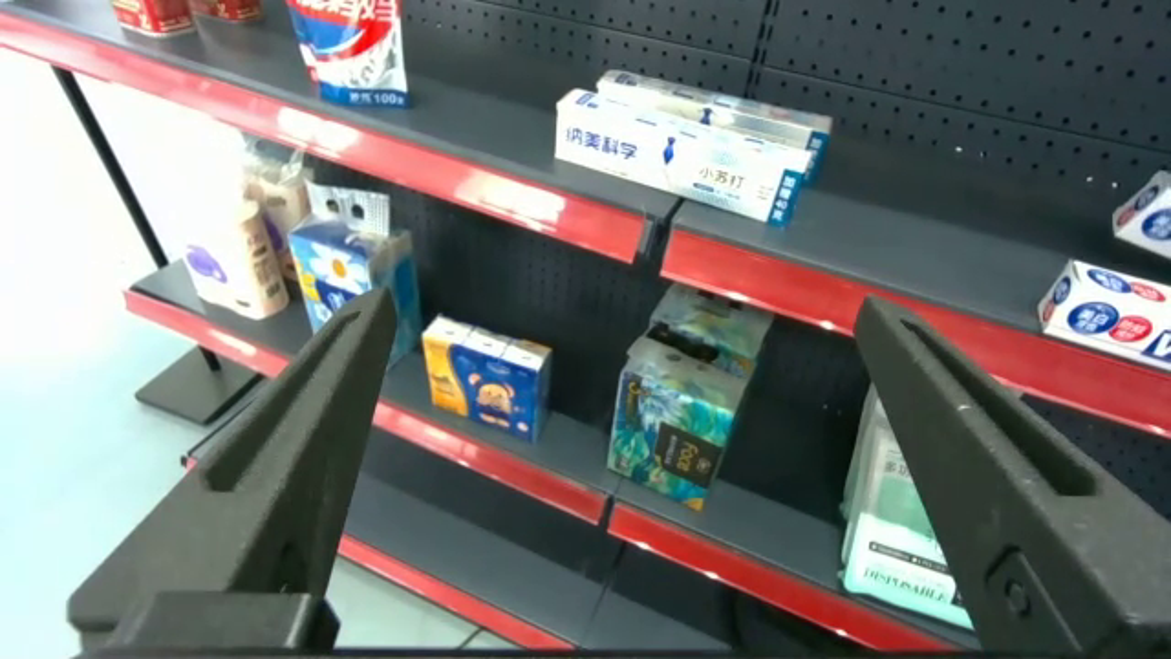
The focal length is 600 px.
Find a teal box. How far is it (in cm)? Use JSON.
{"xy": [352, 262], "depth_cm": 76.5}
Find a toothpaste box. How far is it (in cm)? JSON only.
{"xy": [705, 163], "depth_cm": 50.3}
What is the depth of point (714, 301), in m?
0.768
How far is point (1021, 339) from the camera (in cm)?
42.9
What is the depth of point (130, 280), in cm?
169.9
